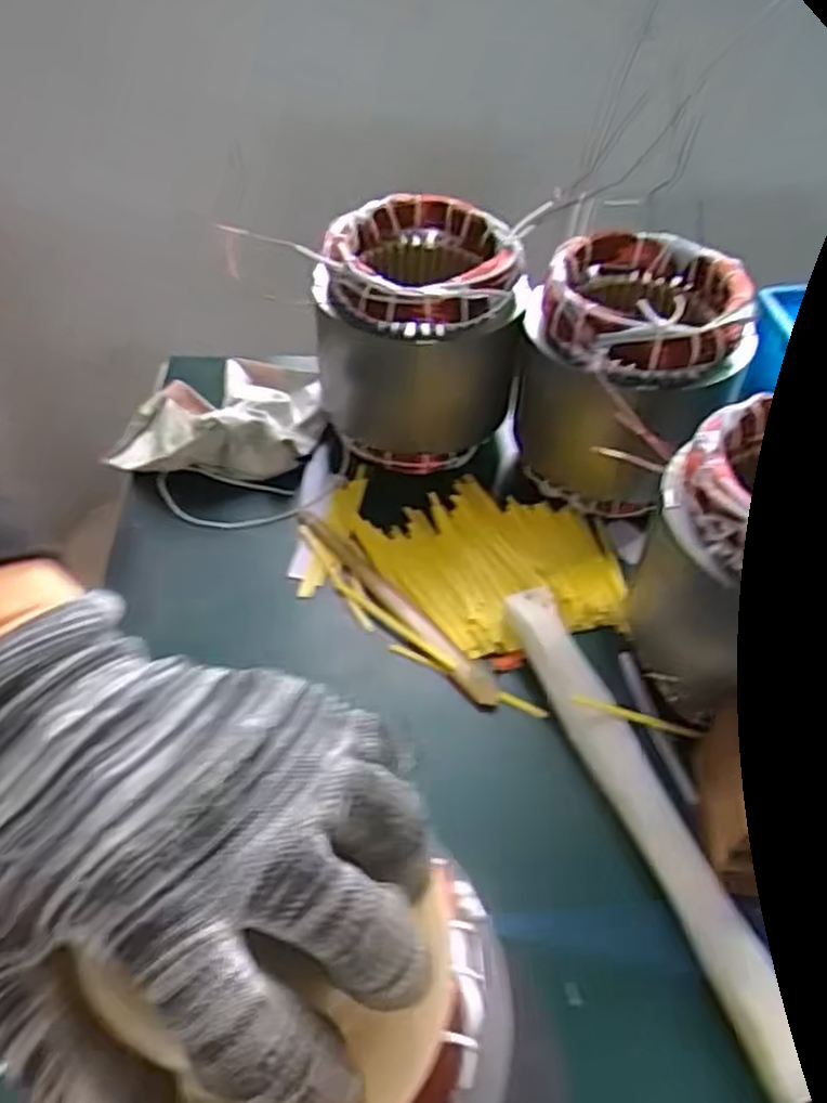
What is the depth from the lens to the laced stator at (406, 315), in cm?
64.5
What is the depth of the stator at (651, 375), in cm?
61.5
